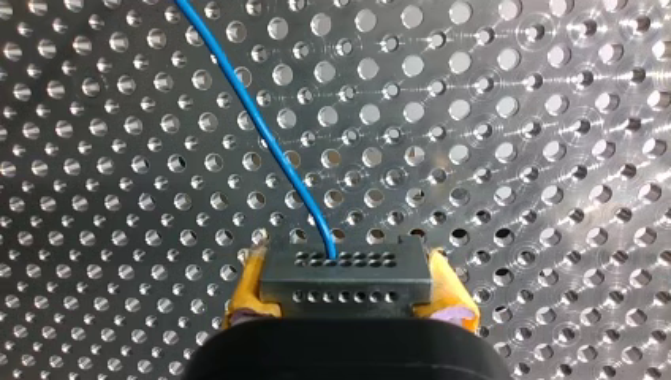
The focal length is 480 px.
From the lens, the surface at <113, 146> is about 24.7 cm away.
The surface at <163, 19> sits 22.5 cm from the camera.
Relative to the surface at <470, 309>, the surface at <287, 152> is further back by 11.3 cm.
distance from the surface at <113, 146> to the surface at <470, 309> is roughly 20.5 cm
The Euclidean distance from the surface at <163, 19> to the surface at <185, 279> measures 13.3 cm.
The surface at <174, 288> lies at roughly 26.5 cm from the camera.
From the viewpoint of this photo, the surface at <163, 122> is 23.9 cm away.
